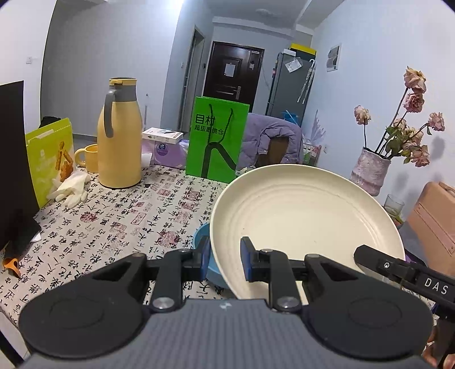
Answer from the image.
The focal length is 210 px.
Query: Please compare the pink vase located at (368, 173) and the large cream plate located at (297, 210) and say which is nearer to the camera.
A. the large cream plate B. the pink vase
Result: A
Query: Could a parallel gripper set to 200 mm close around the green paper bag located at (218, 122)?
A. Yes B. No
Result: A
Query: Which is further off, the yellow thermos jug located at (121, 119) or the green paper bag located at (218, 122)?
A. the yellow thermos jug B. the green paper bag
Result: B
Query: Estimate the distance between the camera and the white glove located at (71, 188).
A. 471 mm B. 1212 mm C. 294 mm D. 756 mm
Result: A
